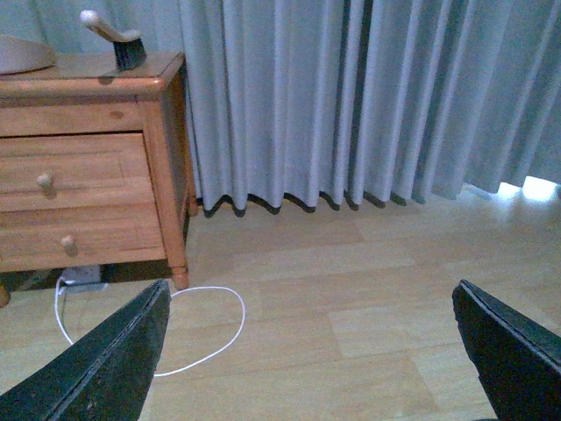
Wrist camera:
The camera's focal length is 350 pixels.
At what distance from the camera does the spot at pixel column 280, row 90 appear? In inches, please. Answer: 36.9 in
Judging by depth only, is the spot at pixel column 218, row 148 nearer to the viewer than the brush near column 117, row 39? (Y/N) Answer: N
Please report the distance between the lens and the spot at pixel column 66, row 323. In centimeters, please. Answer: 79.0 cm
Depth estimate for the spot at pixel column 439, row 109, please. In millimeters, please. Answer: 1036 mm
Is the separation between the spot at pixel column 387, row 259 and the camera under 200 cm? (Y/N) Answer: Y
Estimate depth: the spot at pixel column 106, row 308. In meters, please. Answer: 0.831 m
